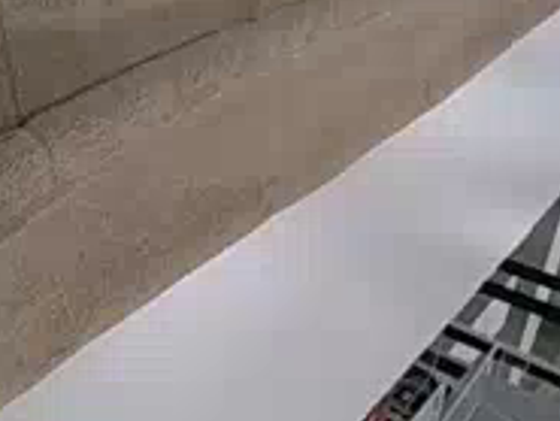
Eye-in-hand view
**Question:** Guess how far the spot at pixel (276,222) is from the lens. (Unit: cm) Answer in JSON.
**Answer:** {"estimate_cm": 48.4}

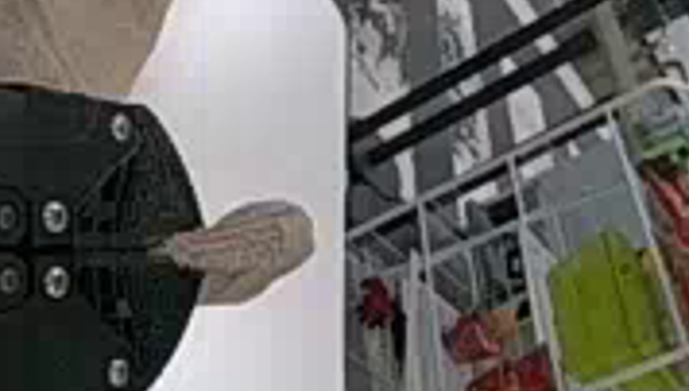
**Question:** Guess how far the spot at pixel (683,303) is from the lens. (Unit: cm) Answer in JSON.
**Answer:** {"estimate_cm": 162.5}

